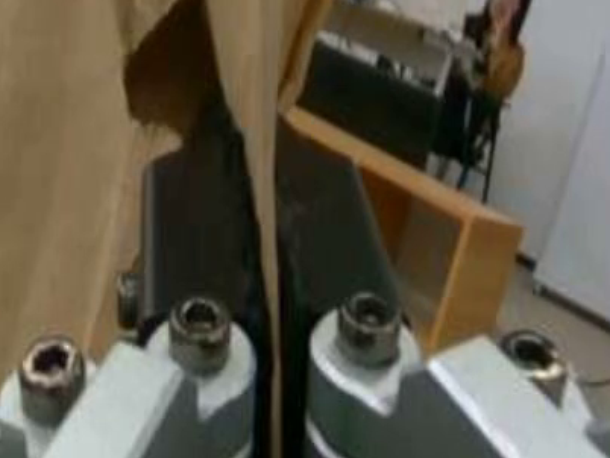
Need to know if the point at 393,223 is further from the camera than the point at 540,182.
Nope.

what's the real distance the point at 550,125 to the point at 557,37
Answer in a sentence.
The point at 550,125 and the point at 557,37 are 35cm apart.

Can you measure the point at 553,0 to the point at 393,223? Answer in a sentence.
As the crow flies, the point at 553,0 to the point at 393,223 is 256cm.

